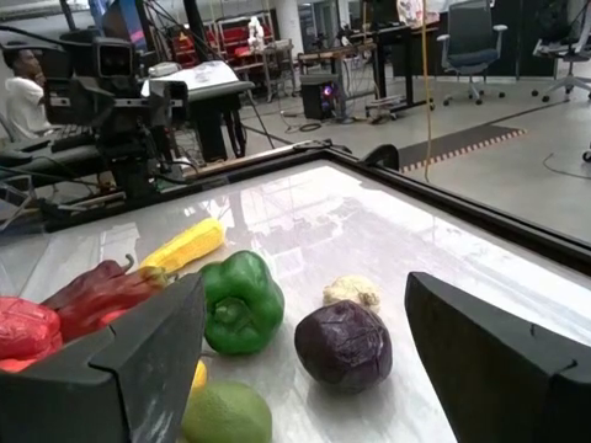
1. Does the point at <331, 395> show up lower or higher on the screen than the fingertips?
lower
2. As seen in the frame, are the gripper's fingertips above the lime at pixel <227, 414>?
yes
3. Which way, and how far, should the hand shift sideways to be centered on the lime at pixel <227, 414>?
3.8 cm to the left
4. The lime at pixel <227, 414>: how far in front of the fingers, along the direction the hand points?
approx. 9.1 cm
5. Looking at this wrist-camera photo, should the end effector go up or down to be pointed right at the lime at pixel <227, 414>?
down
